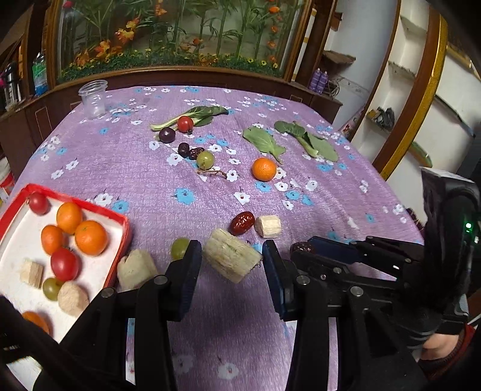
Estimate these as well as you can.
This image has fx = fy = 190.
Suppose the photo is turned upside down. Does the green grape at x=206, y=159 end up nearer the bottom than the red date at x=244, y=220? Yes
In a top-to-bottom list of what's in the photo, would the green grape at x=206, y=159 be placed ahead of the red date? Yes
